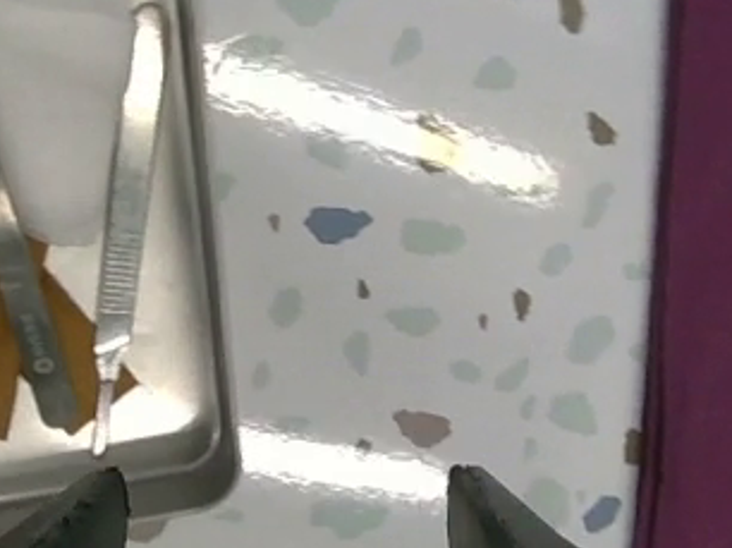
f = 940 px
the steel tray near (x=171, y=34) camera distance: 10 inches
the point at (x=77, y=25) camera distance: 9 inches
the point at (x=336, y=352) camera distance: 11 inches
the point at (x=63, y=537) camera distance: 4 inches
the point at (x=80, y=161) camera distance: 9 inches
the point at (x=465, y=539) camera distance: 5 inches
